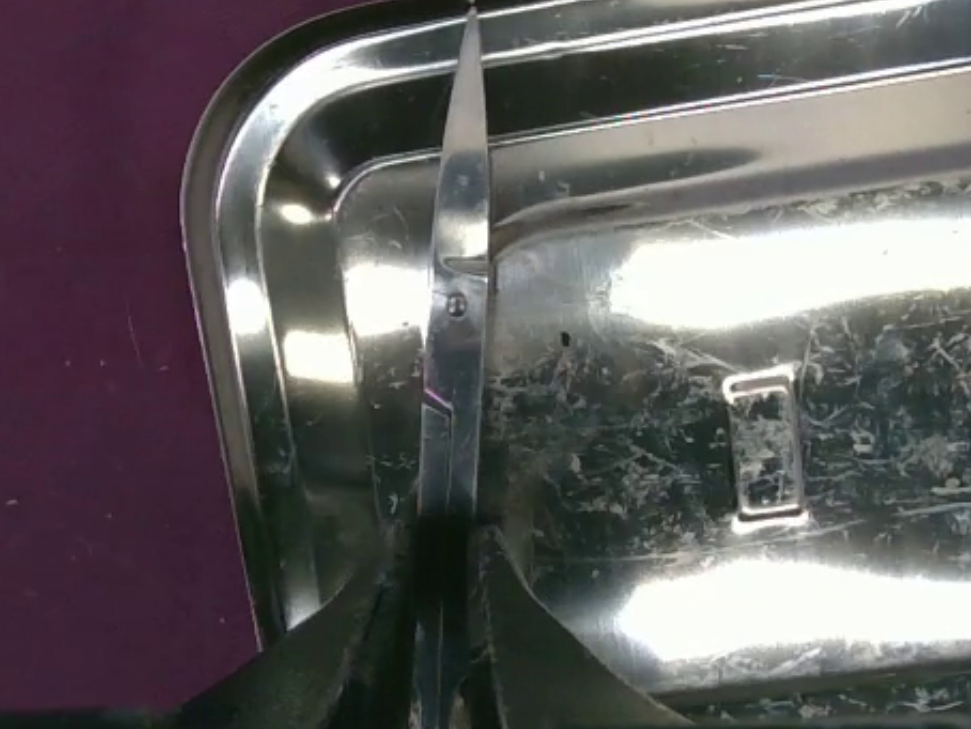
can u tell if the tray located at <822, 426> is left or right of gripper

right

Looking at this photo, what's the depth of the tray located at <822, 426> (centimeters)?

14.4 centimeters

